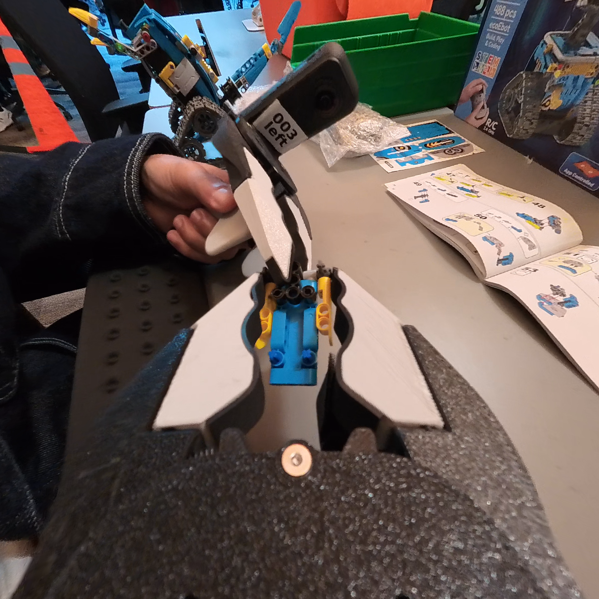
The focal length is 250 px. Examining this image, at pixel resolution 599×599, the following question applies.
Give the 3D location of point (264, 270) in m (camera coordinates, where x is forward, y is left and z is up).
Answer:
(0.140, 0.020, 0.016)

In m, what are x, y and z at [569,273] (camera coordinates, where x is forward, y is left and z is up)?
(0.233, -0.250, 0.024)

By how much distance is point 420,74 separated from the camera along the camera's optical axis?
425 millimetres

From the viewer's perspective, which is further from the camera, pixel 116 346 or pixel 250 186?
pixel 116 346

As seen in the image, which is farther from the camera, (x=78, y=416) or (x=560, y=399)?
(x=560, y=399)

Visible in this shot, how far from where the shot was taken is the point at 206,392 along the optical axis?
6.9cm

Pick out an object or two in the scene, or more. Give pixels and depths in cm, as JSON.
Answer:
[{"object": "bin", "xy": [389, 58], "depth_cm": 38.9}, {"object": "box", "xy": [534, 81], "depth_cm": 33.5}, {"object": "booklet", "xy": [505, 226], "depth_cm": 25.8}, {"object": "table", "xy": [372, 226], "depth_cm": 30.2}]

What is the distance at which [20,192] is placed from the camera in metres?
0.22

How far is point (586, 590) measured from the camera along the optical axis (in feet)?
0.43

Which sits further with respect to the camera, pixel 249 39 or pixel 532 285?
pixel 249 39

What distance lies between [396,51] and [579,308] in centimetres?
43.1

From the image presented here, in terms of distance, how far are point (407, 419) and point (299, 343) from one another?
0.231ft

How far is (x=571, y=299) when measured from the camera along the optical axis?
21.9cm

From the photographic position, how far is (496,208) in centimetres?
28.0

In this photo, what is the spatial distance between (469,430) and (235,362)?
0.07 m

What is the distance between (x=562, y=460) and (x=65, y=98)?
4.05 meters

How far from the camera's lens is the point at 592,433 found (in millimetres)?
172

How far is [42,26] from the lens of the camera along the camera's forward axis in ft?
2.40
